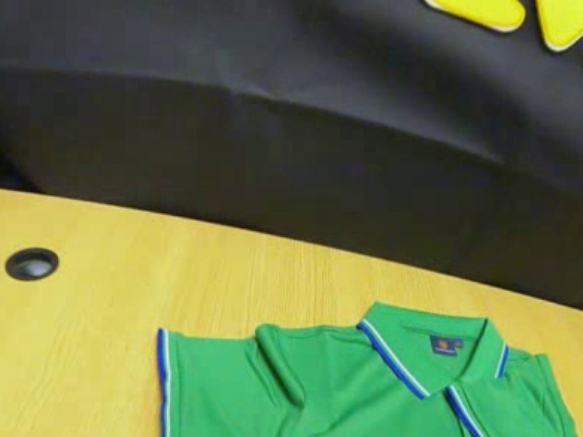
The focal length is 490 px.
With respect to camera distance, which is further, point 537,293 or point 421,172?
point 537,293

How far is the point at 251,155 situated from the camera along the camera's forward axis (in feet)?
1.624

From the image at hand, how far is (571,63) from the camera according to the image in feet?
1.409

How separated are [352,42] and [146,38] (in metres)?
0.193

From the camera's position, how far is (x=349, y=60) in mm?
440

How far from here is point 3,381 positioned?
0.268 m

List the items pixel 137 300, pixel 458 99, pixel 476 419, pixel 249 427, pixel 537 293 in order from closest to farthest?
pixel 249 427
pixel 476 419
pixel 137 300
pixel 458 99
pixel 537 293

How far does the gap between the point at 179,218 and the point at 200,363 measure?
24.2cm

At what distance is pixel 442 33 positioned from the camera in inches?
16.58

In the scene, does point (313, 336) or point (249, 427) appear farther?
point (313, 336)

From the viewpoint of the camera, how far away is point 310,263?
0.522 m

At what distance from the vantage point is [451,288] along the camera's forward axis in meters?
0.551

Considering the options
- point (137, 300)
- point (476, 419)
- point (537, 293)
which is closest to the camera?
point (476, 419)

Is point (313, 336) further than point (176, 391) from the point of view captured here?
Yes

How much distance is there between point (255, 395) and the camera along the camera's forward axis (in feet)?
1.073

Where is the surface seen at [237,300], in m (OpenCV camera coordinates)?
(-0.049, 0.085, 0.429)

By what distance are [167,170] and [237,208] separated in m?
0.091

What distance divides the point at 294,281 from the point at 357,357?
0.390ft

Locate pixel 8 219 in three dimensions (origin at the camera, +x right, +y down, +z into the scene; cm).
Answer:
(-30.5, -1.4, 45.7)

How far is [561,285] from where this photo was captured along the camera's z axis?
23.01 inches

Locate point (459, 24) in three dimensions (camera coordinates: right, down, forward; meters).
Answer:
(0.163, -0.226, 0.417)

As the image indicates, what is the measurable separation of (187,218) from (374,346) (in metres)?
0.268

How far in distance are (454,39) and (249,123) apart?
22.6 cm
